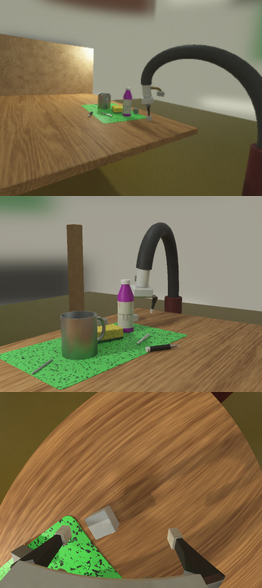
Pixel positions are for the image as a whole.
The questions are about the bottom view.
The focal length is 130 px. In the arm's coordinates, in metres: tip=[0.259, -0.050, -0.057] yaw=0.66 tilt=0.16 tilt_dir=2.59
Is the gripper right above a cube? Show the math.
Cube: pixel (102, 522)
Spot straight below the gripper: (121, 523)
Error right in the picture: about -0.015 m
Error up in the picture: about 0.008 m
Picture right, in the arm's axes = (cos(yaw), sin(yaw)) = (cos(0.66), sin(0.66)) = (0.790, 0.613)
Picture up, in the arm's axes = (-sin(yaw), cos(yaw)) = (-0.613, 0.790)
Move = error right * picture right + error up * picture up = -0.015 * (0.790, 0.613) + 0.008 * (-0.613, 0.790) = (-0.017, -0.003) m
New position = tip + move = (0.259, -0.050) + (-0.017, -0.003) = (0.242, -0.053) m
Length of the move = sqrt((-0.017)^2 + (-0.003)^2) = 0.017 m
Lined up (within 0.02 m)? 0.017 < 0.02, so yes
